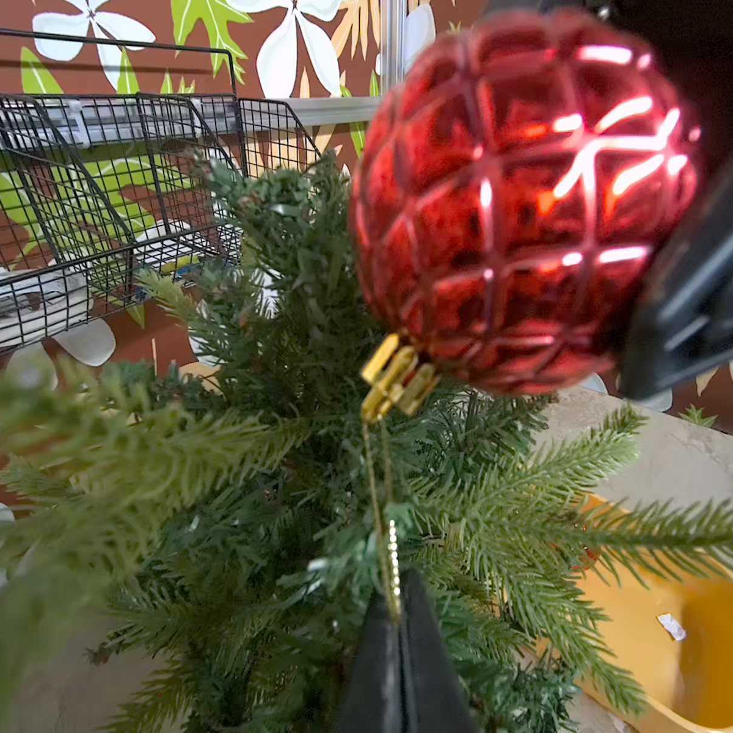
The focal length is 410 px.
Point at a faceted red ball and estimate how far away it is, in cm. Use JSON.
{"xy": [523, 184], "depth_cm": 4.7}
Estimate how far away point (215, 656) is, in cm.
17.4
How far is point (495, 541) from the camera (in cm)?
16.1
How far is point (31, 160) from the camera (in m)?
0.33
